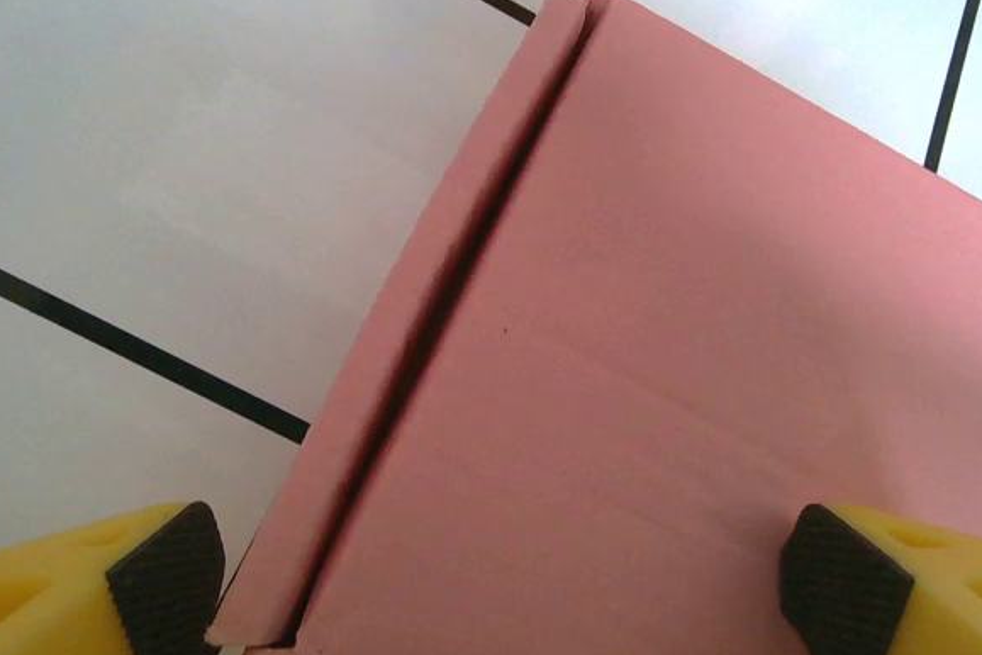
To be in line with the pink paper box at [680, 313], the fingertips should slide 24 mm to the right.
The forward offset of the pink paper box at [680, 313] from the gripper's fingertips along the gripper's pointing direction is 13 mm.
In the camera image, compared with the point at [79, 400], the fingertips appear lower.
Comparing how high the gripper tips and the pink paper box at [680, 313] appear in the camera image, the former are lower.
